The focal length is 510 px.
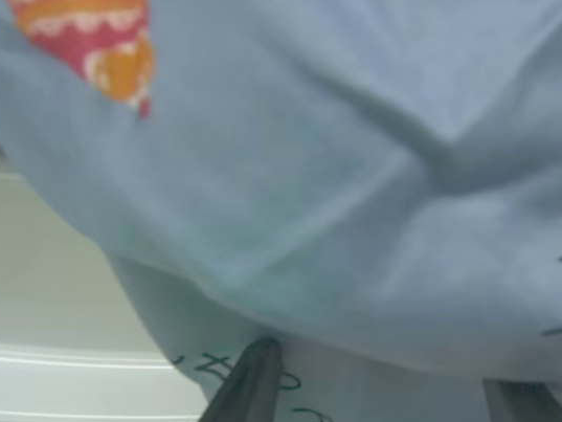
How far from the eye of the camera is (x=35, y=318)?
13.7cm

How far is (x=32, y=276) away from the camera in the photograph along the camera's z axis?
0.419ft

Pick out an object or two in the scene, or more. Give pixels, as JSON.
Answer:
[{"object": "garment", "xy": [379, 153]}]

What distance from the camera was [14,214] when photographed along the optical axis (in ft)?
0.382

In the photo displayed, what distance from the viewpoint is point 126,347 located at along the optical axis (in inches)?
5.64
